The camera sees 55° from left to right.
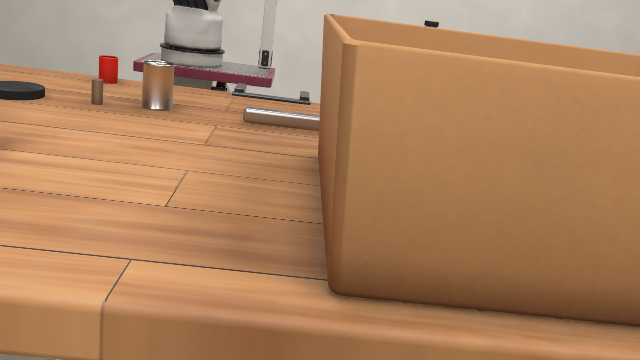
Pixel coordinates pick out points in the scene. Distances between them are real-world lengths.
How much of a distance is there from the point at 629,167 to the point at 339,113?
0.237 m

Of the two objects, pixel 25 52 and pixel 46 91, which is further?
pixel 25 52

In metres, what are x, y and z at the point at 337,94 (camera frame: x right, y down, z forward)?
(0.014, -0.070, 0.498)

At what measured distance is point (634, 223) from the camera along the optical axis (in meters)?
0.507

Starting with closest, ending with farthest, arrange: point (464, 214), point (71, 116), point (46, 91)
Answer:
1. point (464, 214)
2. point (71, 116)
3. point (46, 91)

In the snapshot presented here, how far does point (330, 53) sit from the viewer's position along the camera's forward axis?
2.137ft

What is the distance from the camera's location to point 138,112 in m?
1.103

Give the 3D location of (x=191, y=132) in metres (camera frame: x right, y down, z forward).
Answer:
(-0.214, -0.079, 1.015)

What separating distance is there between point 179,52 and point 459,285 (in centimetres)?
119.3

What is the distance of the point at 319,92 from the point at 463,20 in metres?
0.997

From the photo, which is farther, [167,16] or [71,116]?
[167,16]

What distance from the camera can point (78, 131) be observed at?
3.056 feet

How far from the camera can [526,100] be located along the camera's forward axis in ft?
1.528

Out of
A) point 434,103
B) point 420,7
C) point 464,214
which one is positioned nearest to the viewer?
point 434,103

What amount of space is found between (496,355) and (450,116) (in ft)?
0.651

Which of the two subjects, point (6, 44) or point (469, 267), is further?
point (6, 44)

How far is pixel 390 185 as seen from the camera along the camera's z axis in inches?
19.33

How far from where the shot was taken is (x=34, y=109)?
1.026m

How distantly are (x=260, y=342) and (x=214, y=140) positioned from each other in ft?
1.796

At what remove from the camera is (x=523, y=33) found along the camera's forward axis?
3808 millimetres

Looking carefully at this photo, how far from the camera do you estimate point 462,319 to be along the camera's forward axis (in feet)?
1.715

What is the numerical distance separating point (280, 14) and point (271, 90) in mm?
472

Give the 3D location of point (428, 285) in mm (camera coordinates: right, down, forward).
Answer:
(94, 91, 527)
